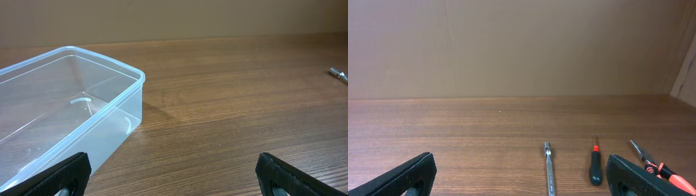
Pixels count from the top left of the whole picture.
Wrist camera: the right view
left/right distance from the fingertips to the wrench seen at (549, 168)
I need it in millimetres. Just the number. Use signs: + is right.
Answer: 53
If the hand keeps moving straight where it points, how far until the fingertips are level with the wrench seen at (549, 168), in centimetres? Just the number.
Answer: 17.1
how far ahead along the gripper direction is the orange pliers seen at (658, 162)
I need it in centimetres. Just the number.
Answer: 19.0
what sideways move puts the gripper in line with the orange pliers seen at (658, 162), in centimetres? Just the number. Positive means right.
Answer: 27.0
